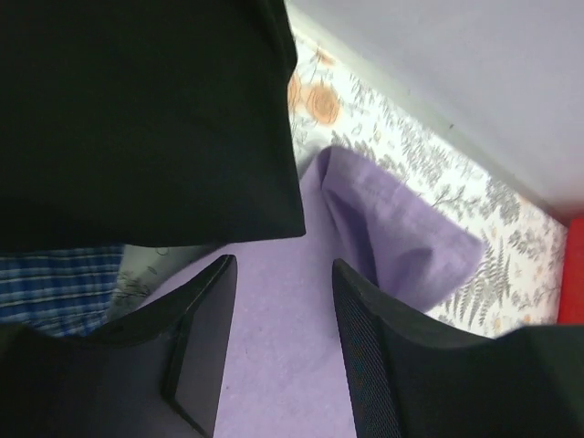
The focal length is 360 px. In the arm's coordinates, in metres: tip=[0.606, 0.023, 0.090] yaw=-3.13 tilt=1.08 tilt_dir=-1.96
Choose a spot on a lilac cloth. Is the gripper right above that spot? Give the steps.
Lilac cloth: pixel (285, 380)
Where the gripper would land: (251, 263)
Offset right in the picture ~ 0.051 m
Offset up in the picture ~ -0.079 m
Picture right, in the arm's axes = (cos(yaw), sin(yaw)) = (cos(-3.13), sin(-3.13)) = (-1.000, -0.012)
Picture up, in the arm's axes = (-sin(yaw), cos(yaw)) = (0.012, -1.000)
Move = offset right * picture right + offset up * picture up = 0.051 * (-1.000, -0.012) + (-0.079) * (0.012, -1.000) = (-0.052, 0.078) m
Target = tip + move = (0.606, 0.023) + (-0.052, 0.078) = (0.554, 0.101) m
Distance to move = sqrt((-0.052)**2 + 0.078**2) = 0.094 m
Lined up (within 0.02 m)? 0.094 >= 0.02, so no
